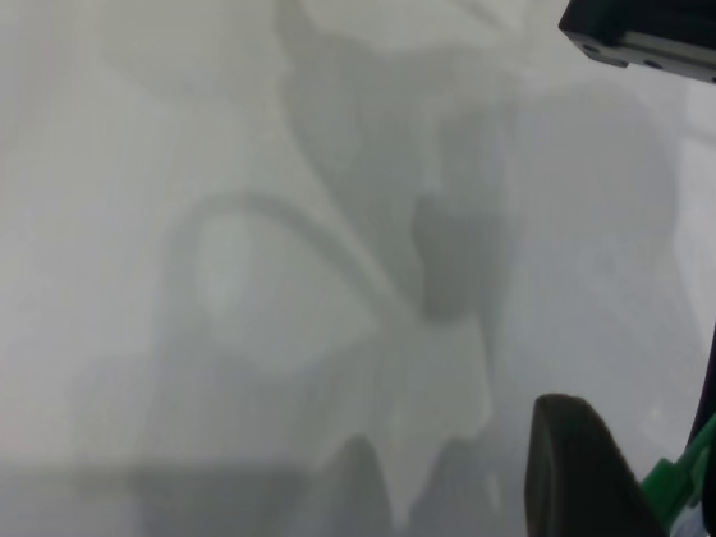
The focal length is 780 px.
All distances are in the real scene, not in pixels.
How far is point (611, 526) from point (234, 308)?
0.132m

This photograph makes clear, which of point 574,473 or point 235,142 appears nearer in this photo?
point 574,473

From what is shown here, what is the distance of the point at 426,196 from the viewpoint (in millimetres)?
237

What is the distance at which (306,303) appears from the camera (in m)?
0.210

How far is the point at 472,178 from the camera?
0.803ft

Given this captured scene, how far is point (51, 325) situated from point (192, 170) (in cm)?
5.5

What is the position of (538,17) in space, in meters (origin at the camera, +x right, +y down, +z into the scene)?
(0.063, -0.088, 0.278)

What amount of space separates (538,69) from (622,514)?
0.207 metres

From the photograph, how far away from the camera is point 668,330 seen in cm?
25.0

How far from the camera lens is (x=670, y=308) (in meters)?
0.253

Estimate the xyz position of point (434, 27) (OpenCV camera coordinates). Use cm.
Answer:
(2.5, -8.0, 26.1)

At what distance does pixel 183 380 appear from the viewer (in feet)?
0.630

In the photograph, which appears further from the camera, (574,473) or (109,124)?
(109,124)

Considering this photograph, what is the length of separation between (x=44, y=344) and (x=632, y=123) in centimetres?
20.5

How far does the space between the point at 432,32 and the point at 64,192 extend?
0.130m

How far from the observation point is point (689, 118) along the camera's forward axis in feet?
0.942

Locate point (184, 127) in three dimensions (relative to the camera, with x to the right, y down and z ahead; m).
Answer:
(-0.048, -0.039, 0.216)

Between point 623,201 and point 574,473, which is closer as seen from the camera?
point 574,473

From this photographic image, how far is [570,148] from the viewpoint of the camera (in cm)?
26.3

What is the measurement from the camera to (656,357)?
0.244 m
